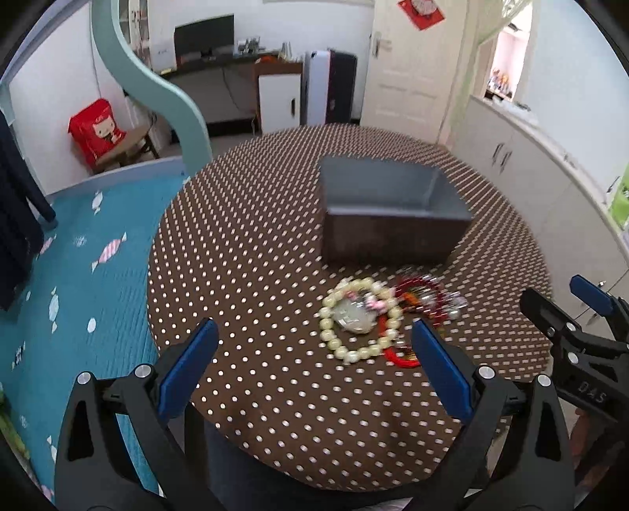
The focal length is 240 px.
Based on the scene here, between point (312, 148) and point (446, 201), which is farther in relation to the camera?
point (312, 148)

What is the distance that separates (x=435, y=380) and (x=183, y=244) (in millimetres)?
262

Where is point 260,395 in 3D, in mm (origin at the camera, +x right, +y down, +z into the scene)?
(-41, 106, 154)

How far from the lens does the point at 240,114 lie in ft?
6.17

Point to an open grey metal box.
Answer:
(389, 208)

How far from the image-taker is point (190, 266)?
0.735ft

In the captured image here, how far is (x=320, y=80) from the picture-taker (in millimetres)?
1337

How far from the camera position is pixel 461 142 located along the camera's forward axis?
3.514 feet

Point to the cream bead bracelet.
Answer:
[356,320]

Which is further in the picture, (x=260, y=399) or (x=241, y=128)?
(x=241, y=128)

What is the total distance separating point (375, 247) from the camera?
0.702 feet

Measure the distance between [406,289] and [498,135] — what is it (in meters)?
1.12

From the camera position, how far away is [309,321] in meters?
0.20

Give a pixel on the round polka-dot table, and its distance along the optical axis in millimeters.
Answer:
(256, 252), 241 millimeters

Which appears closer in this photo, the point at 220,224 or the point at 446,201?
the point at 446,201

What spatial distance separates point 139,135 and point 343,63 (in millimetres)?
1451

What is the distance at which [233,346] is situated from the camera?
0.585ft

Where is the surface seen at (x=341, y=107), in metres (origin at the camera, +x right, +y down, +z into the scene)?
(0.191, -1.053, 1.507)

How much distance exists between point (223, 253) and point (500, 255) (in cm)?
34.2

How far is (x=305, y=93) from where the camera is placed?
141.6cm
